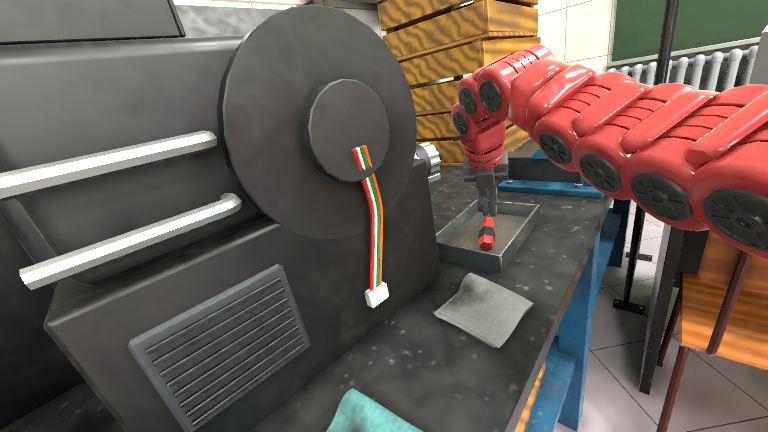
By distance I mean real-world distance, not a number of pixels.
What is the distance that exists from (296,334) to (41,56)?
1.012ft

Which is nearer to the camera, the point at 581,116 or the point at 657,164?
the point at 657,164

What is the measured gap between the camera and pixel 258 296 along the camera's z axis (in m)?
0.306

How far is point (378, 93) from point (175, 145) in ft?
0.744

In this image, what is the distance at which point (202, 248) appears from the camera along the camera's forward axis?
0.283 metres

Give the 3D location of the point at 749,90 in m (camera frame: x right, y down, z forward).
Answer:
(0.263, -0.090, 0.218)

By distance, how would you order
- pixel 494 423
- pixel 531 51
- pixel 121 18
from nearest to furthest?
pixel 121 18
pixel 494 423
pixel 531 51

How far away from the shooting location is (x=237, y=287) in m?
0.293

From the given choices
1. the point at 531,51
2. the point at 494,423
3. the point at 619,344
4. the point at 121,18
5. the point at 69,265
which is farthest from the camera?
the point at 619,344

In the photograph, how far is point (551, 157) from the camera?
35.1cm

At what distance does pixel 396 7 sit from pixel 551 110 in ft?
3.069

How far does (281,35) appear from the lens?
28.3 centimetres

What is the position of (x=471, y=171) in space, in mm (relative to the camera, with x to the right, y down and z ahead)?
(166, -85, 576)

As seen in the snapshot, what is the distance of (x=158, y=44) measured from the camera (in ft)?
0.797

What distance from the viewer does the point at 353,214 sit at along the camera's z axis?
14.77 inches

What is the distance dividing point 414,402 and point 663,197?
29.9 centimetres

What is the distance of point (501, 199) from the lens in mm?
784

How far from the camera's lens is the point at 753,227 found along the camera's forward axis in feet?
0.607

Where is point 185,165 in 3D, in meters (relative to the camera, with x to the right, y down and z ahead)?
(-0.175, -0.044, 0.266)

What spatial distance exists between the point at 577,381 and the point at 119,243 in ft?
3.898

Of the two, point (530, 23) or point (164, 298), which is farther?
point (530, 23)

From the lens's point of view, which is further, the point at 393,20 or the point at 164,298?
the point at 393,20

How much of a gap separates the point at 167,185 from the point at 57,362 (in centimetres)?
38.5
